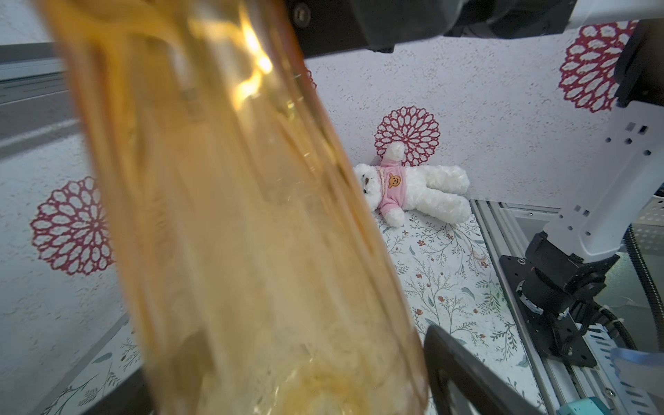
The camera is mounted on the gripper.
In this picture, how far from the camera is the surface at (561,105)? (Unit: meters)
0.531 m

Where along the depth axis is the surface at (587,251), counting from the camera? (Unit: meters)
0.341 m

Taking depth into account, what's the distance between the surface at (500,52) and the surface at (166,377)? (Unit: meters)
0.730 m

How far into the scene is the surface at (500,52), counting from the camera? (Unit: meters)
0.510 m

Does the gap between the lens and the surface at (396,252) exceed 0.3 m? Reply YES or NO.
YES

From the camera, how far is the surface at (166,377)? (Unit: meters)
0.074 m

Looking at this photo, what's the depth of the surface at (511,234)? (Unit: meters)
0.578 m

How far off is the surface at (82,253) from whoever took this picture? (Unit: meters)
0.399 m

